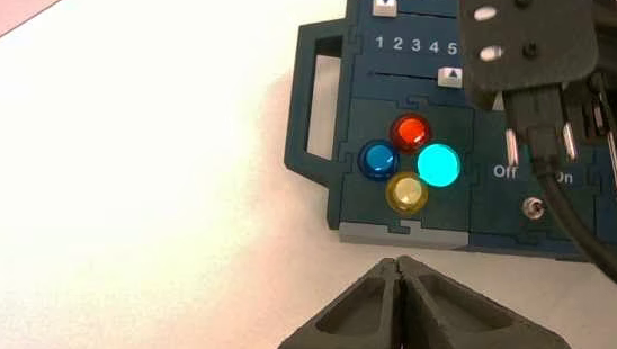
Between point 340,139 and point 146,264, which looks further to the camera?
point 146,264

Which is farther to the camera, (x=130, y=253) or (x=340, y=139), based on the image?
(x=130, y=253)

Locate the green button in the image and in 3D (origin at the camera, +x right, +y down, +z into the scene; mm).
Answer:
(439, 164), at (102, -7, 370)

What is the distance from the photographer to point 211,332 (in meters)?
0.446

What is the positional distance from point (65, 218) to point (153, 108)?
13.0 centimetres

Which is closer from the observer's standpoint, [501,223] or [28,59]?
[501,223]

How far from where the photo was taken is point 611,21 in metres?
0.185

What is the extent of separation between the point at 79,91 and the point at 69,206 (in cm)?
11.2

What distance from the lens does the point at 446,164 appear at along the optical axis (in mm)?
369

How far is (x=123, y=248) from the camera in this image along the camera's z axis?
46.7 cm

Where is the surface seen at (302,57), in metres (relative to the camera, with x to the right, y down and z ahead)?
(-0.004, -0.094, 0.401)

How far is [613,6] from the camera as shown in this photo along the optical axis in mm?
223

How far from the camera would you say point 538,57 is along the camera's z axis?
174mm

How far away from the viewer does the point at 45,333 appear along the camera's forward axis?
0.457 meters

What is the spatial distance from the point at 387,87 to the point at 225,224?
197 millimetres

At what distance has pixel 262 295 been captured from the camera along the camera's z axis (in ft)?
1.475

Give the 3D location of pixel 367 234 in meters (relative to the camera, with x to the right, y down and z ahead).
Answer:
(0.046, 0.046, 0.368)

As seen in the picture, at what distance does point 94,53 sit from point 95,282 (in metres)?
0.222
